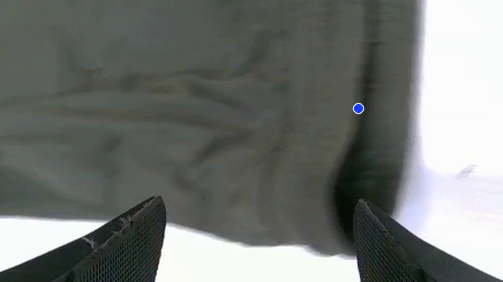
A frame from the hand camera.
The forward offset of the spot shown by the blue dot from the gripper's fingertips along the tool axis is 10 cm.
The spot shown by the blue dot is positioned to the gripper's right.
